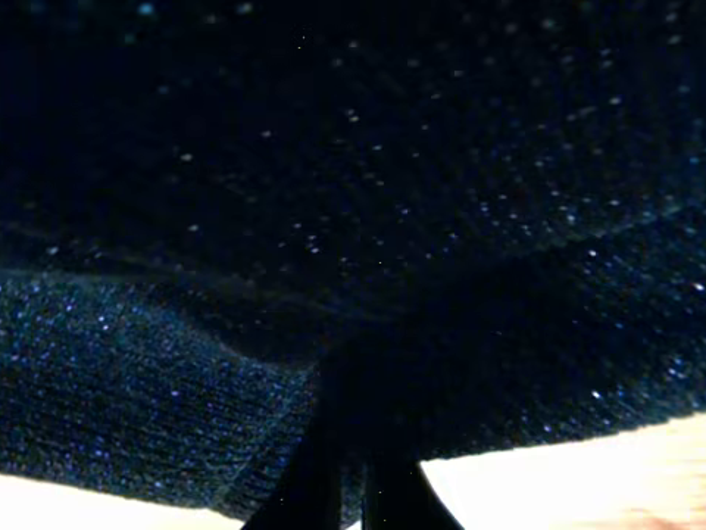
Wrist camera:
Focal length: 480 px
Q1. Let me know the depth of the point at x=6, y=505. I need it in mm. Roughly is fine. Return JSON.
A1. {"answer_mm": 171}

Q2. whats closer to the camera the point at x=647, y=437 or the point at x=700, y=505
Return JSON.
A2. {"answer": "point at x=647, y=437"}

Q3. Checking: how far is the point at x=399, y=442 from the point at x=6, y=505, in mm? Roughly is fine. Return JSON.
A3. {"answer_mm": 173}

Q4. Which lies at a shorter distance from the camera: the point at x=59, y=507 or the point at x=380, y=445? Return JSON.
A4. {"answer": "point at x=380, y=445"}

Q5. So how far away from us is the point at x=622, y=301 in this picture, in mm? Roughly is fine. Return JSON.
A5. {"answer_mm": 98}

